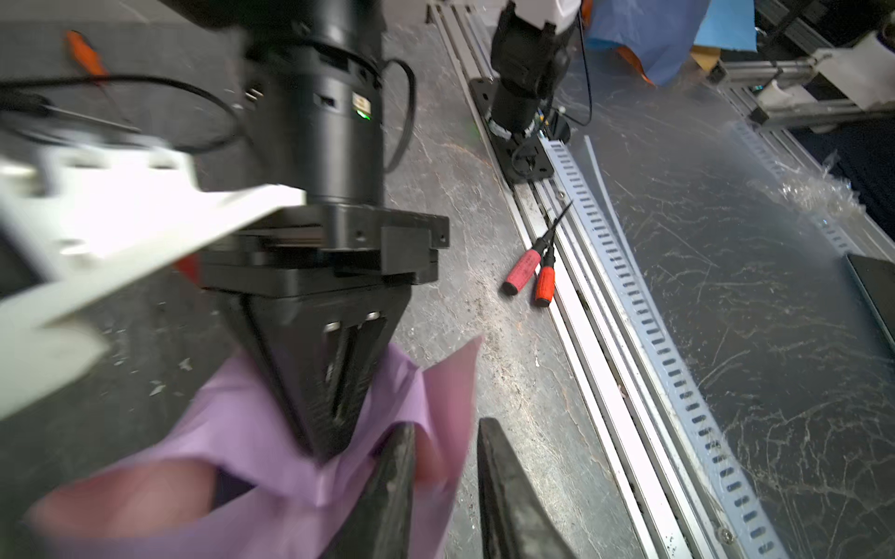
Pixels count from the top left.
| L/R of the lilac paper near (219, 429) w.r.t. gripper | left |
